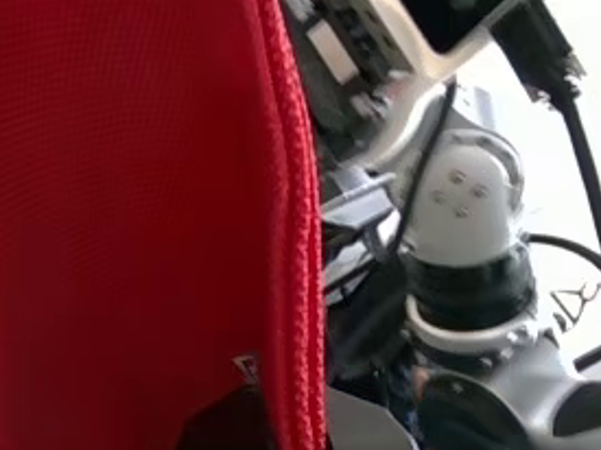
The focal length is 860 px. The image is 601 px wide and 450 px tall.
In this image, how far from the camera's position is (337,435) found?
2.97 inches

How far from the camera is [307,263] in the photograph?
85 millimetres

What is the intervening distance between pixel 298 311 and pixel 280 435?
0.041 ft

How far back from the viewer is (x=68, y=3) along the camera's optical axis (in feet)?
0.323

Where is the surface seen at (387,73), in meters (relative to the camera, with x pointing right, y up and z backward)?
(0.026, 0.046, -0.281)

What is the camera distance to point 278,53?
0.091 m

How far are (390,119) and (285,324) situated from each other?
0.210 m

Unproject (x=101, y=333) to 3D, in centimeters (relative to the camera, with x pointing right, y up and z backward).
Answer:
(-2.4, -1.3, -10.1)

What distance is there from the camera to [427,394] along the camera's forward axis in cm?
41.3

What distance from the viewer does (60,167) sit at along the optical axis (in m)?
0.100

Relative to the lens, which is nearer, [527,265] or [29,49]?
[29,49]

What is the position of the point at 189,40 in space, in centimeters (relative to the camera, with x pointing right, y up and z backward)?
(-1.2, 2.0, -9.6)

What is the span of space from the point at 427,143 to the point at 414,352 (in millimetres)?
117

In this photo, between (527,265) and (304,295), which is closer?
(304,295)

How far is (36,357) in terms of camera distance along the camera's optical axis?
0.099 metres

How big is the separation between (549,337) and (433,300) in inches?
2.39

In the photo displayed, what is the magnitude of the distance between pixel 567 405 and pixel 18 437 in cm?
33.6

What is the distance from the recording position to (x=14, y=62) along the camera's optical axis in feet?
0.320

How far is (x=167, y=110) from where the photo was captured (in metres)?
0.098
